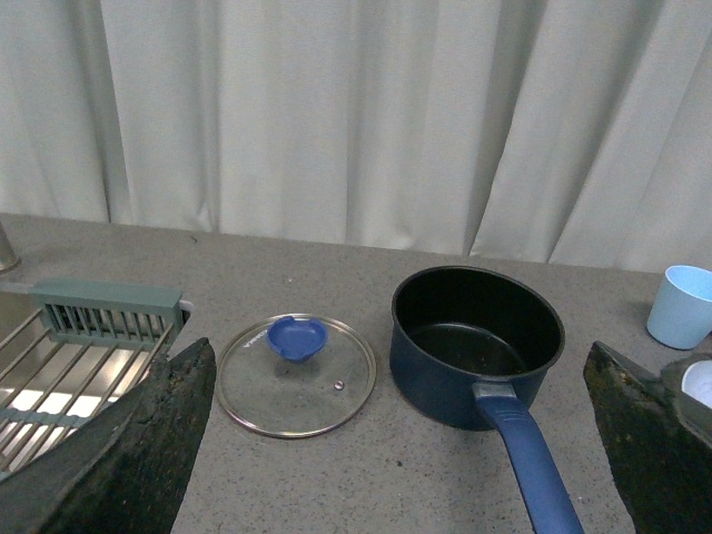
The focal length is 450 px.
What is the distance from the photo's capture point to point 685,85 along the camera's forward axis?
1.752ft

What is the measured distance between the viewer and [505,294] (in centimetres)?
50.0

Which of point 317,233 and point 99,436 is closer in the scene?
point 99,436

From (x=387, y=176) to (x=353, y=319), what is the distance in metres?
0.229

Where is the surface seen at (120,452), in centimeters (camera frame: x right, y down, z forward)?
(-3.5, 2.6, 6.5)

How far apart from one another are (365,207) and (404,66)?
211mm

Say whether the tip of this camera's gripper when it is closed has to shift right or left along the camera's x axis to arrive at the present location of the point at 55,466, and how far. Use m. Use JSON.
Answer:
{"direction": "left", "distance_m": 0.053}

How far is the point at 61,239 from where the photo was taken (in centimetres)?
68.7

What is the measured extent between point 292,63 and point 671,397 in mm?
587

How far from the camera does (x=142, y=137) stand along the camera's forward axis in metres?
0.635

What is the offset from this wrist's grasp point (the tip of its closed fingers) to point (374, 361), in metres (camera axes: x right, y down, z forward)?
(0.011, 0.078, 0.390)

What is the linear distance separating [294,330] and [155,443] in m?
0.391

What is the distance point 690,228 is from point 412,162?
0.429 meters

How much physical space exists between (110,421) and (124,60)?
0.640 meters

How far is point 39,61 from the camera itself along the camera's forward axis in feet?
1.929

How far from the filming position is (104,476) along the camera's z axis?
0.062 meters

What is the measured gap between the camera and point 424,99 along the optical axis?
1.917 ft

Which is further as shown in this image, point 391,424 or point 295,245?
point 295,245

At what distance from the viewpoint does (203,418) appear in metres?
0.091

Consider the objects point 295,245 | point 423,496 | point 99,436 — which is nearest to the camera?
point 99,436

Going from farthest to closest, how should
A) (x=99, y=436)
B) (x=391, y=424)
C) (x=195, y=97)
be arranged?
(x=195, y=97) > (x=391, y=424) > (x=99, y=436)

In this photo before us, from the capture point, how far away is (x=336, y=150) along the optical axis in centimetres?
62.7

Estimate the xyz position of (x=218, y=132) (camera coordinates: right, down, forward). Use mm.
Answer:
(-197, -203, 638)

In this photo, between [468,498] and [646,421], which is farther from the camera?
[468,498]

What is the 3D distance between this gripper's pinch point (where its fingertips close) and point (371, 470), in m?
0.324

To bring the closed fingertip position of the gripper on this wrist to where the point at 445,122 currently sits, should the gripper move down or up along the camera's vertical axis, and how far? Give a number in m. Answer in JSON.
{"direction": "up", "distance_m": 0.219}

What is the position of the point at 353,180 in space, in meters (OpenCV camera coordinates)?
(-0.003, -0.141, 0.673)
